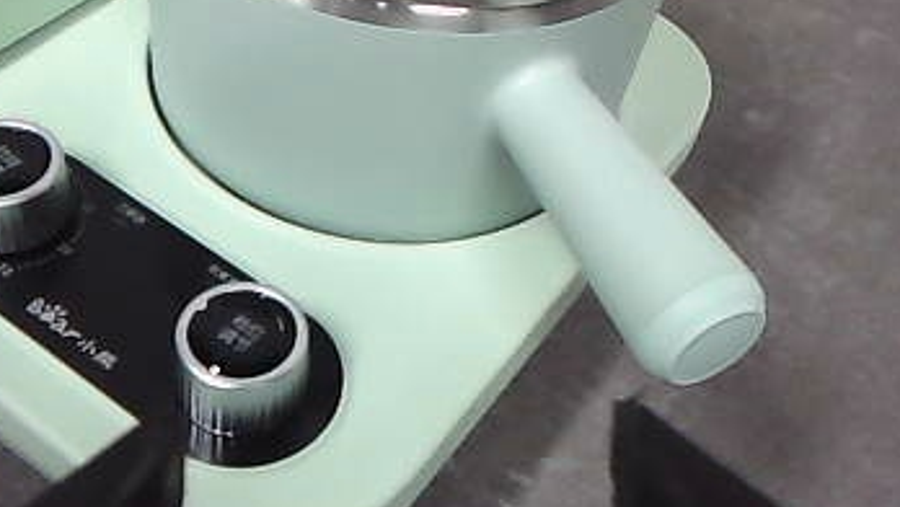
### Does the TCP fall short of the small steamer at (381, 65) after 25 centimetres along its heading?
Nope.

